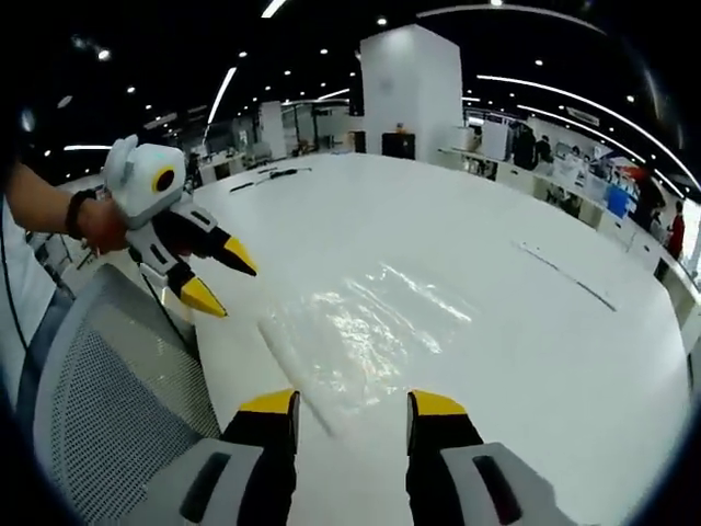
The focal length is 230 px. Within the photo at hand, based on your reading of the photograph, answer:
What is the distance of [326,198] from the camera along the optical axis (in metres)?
0.65

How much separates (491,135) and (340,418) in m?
2.64

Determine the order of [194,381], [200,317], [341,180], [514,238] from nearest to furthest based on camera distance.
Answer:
1. [194,381]
2. [200,317]
3. [514,238]
4. [341,180]

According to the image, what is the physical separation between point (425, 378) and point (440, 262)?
21.7 centimetres

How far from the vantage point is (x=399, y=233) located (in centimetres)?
45.0

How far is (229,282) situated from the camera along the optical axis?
13.77 inches

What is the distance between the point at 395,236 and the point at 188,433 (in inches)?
17.88

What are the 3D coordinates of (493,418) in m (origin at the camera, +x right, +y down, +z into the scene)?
(0.134, 0.131, 0.160)

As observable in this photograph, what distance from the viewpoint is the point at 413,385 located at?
0.20 metres

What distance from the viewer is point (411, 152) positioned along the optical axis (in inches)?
92.50

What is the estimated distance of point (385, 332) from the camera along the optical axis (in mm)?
258

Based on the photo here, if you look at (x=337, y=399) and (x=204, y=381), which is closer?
(x=337, y=399)

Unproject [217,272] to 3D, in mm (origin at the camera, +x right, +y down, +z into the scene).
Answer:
(-247, -13, 375)

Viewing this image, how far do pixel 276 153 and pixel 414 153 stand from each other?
4239 mm

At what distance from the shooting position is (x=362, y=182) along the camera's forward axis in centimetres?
80.6

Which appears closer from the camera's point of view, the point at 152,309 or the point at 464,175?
the point at 152,309

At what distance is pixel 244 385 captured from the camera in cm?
20.5

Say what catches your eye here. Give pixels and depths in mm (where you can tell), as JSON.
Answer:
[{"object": "white tabletop", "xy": [526, 362], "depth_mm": 201}, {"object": "clear plastic zip bag", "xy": [367, 329]}]
